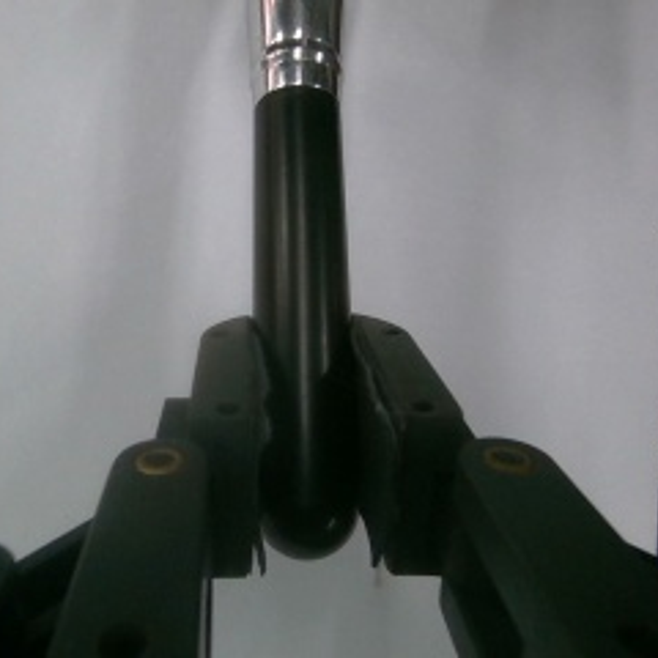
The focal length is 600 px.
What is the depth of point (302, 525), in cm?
8.4
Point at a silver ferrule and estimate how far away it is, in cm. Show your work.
Position in the image: (286, 56)
Endpoints: (259, 50), (338, 50)
Size in the image = 338 − 259 = 79 px
Physical size ≈ 1.3 cm
Distance from the camera = focal length × physical size ÷ size in the image = 600 × 1.3 ÷ 79 = 9.9 cm
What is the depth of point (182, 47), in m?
0.17
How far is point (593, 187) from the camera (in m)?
0.18
